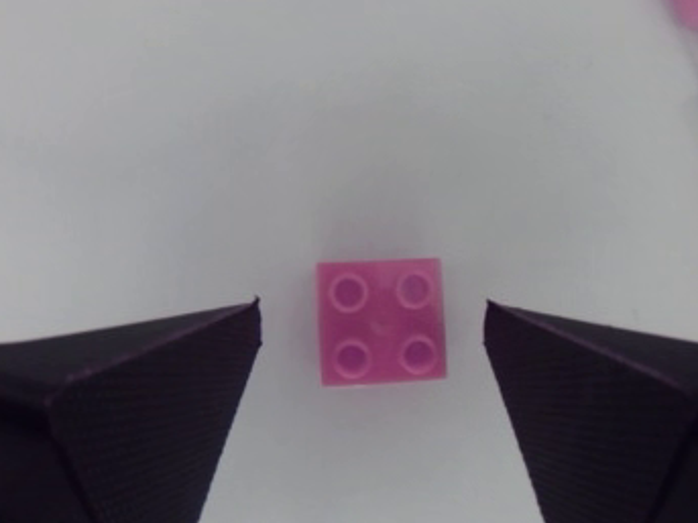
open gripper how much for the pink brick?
3 cm
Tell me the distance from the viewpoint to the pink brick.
11 cm
